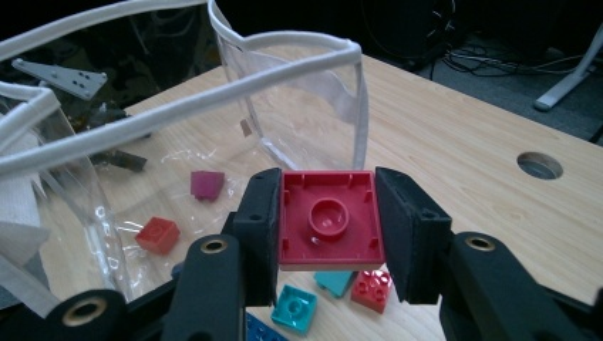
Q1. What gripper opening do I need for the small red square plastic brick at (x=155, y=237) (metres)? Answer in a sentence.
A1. The small red square plastic brick at (x=155, y=237) is roughly 0.038 m across.

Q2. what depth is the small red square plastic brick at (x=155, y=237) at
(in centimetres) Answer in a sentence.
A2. In this image, the depth of the small red square plastic brick at (x=155, y=237) is roughly 32.5 cm.

